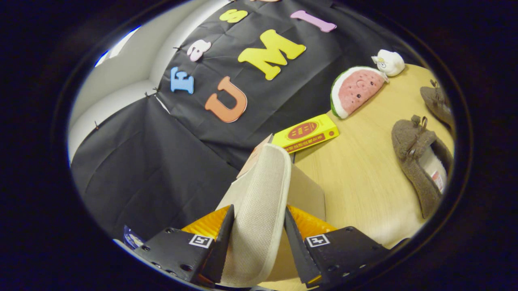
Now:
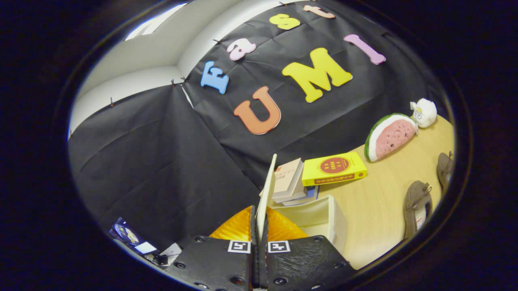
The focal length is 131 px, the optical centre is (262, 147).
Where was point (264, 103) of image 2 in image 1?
[229, 91]
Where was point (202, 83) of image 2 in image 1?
[172, 88]
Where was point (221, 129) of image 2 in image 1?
[198, 126]
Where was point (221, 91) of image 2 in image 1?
[190, 91]
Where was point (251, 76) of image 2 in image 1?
[212, 71]
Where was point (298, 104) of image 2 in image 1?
[260, 84]
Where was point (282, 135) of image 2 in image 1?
[253, 117]
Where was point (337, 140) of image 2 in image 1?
[309, 110]
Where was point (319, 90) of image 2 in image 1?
[276, 66]
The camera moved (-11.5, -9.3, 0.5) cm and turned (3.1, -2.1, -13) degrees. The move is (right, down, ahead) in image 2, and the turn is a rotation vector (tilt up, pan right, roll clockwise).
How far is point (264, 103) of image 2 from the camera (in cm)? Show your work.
Match in image 1: (229, 91)
Lens distortion: too large to triangulate
Depth by eye: about 81.5 cm
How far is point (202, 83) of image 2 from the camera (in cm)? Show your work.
Match in image 1: (172, 88)
Lens distortion: too large to triangulate
Depth by eye: about 90.1 cm
